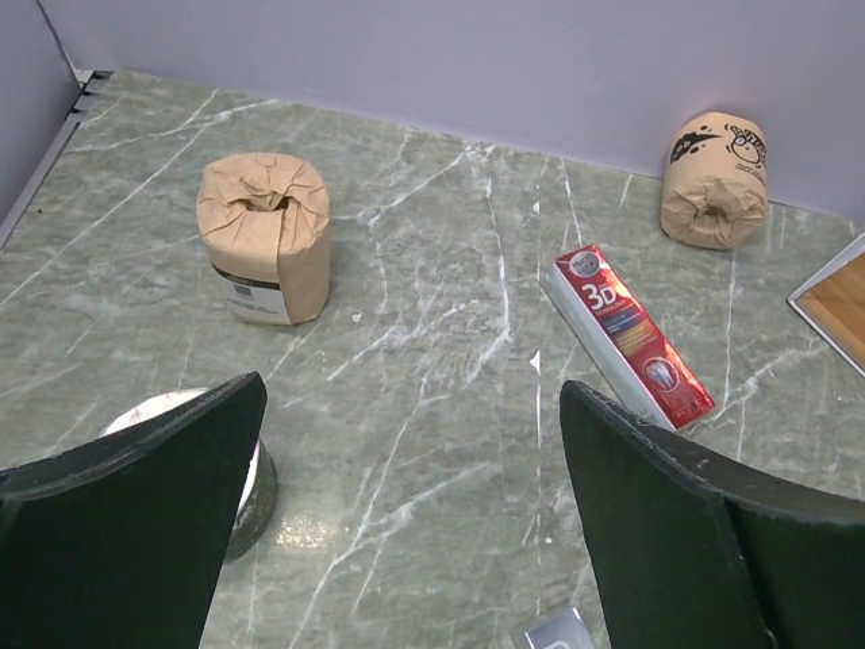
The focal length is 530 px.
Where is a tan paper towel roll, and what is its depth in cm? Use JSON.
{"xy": [712, 202], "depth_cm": 55.2}
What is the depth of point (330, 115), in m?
0.620
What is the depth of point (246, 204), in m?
0.399
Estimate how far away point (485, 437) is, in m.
0.466
